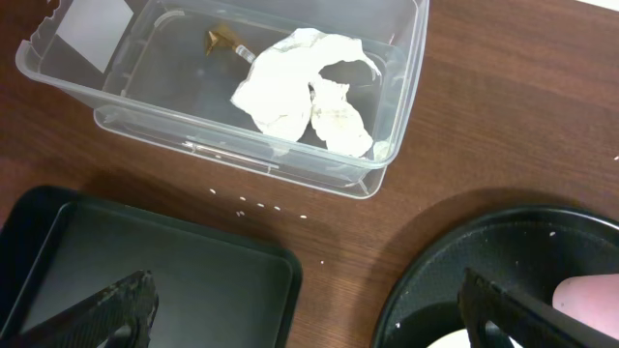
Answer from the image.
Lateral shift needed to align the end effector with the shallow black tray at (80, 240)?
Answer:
It's 23.4 centimeters to the left.
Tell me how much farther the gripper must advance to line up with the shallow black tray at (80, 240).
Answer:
Looks like 18.5 centimeters.
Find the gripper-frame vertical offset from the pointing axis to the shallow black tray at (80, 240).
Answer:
It's 12.8 centimeters down.
